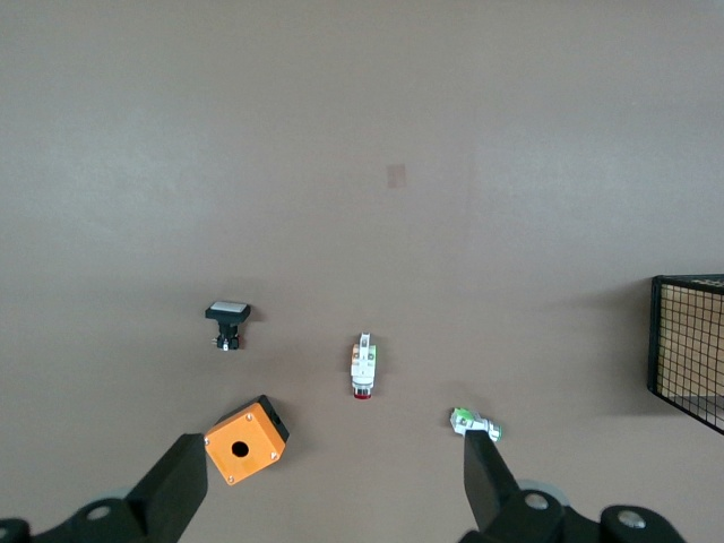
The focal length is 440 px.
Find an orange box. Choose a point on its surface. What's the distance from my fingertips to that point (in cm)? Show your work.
Where the fingertips would meet: at (338, 442), depth ≈ 16.4 cm
Orange box: at (250, 436), depth ≈ 54.1 cm
Ahead = object depth − fingertip depth = 54.1 − 16.4 = 37.7 cm
Right of the fingertips ≈ -13.2 cm
Down from the fingertips ≈ 13.6 cm
Total distance = √(ahead² + right² + down²) = √(37.7² + (-13.2)² + 13.6²) = 42.2 cm
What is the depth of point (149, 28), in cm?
55.3
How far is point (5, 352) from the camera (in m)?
0.608
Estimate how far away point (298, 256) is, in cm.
57.9
